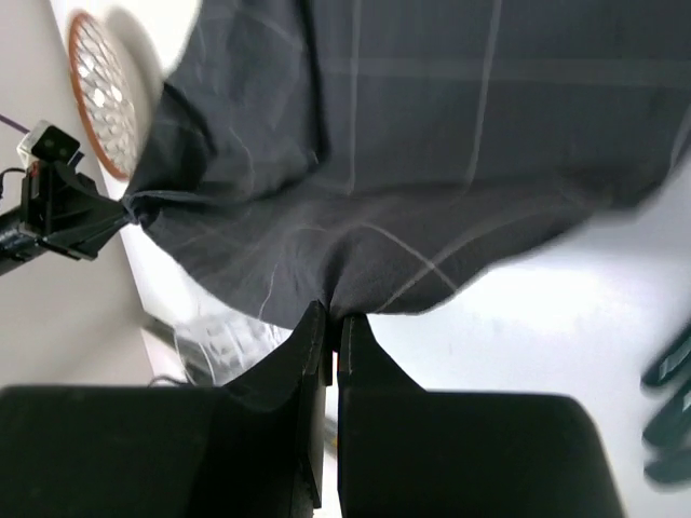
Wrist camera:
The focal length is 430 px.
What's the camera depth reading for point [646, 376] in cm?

22.0 cm

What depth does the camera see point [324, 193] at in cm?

33.3 cm

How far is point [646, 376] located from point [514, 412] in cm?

24.0 cm

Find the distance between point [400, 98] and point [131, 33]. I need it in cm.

40.3 cm

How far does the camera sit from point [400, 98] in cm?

27.1 cm

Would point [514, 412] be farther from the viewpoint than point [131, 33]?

no

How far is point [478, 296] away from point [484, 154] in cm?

9.3 cm

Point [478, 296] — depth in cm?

28.0 cm

